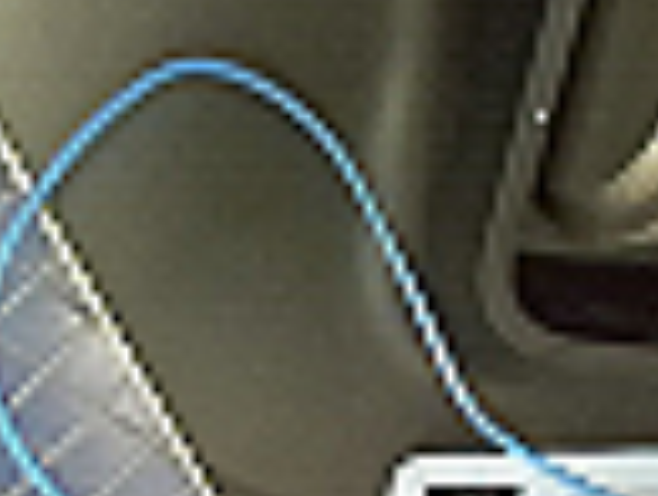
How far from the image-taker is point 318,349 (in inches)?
11.92

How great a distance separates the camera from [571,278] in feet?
1.09

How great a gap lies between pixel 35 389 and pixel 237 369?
380 mm

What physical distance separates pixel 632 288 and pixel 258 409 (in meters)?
0.15

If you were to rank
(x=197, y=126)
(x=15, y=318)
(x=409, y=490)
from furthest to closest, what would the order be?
(x=15, y=318), (x=409, y=490), (x=197, y=126)

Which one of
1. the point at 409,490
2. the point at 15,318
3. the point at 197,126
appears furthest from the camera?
the point at 15,318

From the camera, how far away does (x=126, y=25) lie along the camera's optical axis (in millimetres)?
257

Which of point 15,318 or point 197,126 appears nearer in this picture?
point 197,126

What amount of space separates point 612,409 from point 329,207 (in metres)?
0.14

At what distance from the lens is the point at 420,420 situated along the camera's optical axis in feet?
1.06

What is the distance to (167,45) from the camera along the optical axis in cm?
26.1

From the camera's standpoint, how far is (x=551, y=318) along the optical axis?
299 mm

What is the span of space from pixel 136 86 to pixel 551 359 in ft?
0.51

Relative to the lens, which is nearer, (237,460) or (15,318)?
(237,460)

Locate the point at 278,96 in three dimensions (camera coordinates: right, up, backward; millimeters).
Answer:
(-15, 45, -269)

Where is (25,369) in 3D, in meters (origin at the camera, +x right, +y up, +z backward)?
(-0.210, -0.084, -0.620)

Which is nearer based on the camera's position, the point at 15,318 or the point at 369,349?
the point at 369,349

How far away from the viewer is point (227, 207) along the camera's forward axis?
11.00 inches

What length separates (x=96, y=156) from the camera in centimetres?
26.6

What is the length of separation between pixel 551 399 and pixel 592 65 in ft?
0.42

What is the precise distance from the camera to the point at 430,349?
31.5 centimetres

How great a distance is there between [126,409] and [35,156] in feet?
1.39

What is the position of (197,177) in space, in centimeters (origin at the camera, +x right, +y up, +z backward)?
(-4.0, 2.1, -27.4)
